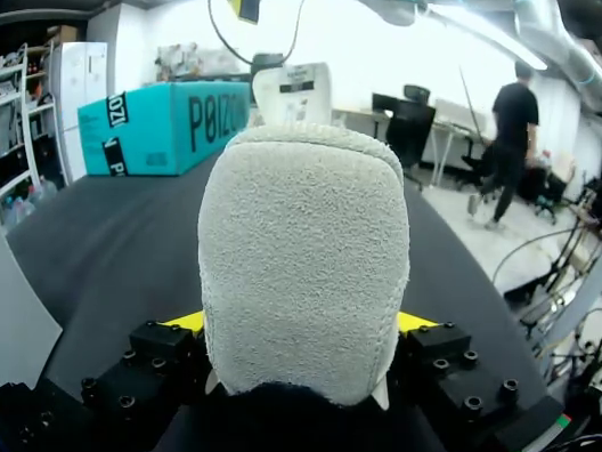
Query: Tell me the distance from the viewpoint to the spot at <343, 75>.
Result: 258.4cm
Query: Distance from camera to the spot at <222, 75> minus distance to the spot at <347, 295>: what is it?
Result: 224.3cm
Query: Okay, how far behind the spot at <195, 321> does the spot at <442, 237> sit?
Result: 15.7cm
